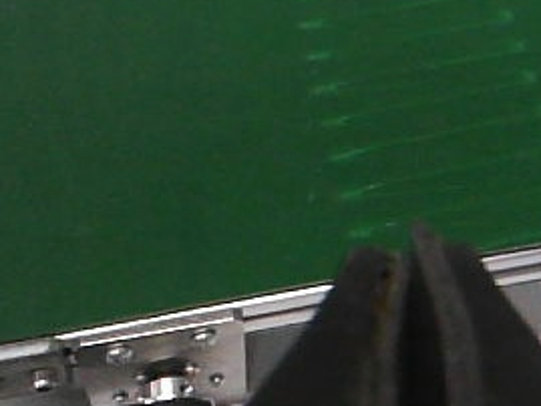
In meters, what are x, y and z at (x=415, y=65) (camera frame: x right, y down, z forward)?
(0.052, -0.049, 0.349)

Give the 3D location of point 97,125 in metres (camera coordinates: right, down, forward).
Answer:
(-0.057, -0.026, 0.340)

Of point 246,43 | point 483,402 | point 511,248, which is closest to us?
point 483,402

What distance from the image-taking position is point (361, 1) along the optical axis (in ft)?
1.197

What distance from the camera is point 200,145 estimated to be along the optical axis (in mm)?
334

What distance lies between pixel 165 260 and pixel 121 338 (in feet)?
0.086

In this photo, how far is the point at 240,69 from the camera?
350 mm

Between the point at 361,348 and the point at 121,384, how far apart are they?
23.8cm

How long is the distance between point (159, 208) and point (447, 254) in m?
0.218

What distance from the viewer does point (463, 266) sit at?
0.108 meters

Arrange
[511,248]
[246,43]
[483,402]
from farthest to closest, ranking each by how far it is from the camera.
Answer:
[246,43] > [511,248] > [483,402]

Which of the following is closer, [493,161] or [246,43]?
[493,161]

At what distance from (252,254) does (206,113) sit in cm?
5.6

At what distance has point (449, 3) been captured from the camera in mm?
363

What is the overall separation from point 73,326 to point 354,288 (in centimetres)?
20.9

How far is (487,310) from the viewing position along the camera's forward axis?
0.324 feet

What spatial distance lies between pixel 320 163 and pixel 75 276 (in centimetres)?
8.3

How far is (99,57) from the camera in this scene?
355mm

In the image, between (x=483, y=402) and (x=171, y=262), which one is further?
(x=171, y=262)

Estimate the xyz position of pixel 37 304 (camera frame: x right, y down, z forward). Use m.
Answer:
(-0.067, 0.029, 0.307)

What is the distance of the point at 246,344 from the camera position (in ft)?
1.066

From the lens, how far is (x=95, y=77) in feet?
1.149
